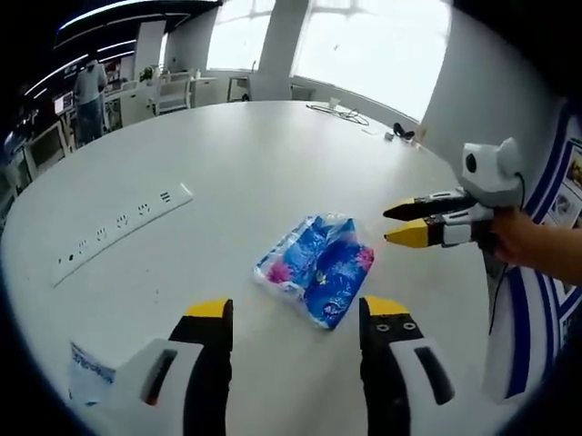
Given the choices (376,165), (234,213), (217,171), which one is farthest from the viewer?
(376,165)

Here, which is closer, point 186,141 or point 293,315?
point 293,315

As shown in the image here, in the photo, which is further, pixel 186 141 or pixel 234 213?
pixel 186 141

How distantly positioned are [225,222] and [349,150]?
0.470 metres

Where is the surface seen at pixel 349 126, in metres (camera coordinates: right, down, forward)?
(0.268, -0.449, 0.861)

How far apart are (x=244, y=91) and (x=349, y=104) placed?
1.564 m

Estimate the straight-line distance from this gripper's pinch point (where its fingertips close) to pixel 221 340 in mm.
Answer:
65

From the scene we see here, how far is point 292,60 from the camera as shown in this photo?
6.266ft

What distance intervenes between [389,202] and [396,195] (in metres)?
0.050

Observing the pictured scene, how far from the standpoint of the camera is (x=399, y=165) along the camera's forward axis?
0.599 meters

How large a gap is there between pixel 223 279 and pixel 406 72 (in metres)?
2.281

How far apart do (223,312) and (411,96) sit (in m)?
2.234

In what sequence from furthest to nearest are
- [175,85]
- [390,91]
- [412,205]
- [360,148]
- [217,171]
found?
[175,85] > [390,91] > [360,148] > [217,171] > [412,205]

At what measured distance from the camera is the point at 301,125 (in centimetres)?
66.0

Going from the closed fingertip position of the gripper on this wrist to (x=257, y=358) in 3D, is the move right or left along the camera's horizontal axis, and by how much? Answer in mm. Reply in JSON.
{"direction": "left", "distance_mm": 32}

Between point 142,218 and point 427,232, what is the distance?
356 millimetres

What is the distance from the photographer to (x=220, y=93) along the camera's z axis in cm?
248.3

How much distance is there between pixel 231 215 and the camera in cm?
25.6

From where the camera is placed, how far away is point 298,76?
2039 mm

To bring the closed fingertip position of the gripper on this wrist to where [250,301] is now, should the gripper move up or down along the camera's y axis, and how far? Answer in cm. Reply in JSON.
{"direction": "down", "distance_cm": 3.5}

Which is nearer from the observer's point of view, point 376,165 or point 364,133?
point 376,165

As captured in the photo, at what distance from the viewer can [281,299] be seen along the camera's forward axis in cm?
18.5

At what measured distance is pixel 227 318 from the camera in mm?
87

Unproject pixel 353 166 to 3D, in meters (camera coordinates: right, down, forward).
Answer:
(0.149, -0.129, 0.474)

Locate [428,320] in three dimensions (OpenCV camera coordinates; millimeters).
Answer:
(182, 143, 187)

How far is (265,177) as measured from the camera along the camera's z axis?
343 mm

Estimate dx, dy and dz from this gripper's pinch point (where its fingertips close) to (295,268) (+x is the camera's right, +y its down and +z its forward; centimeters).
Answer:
(0.1, 0.5, 7.5)
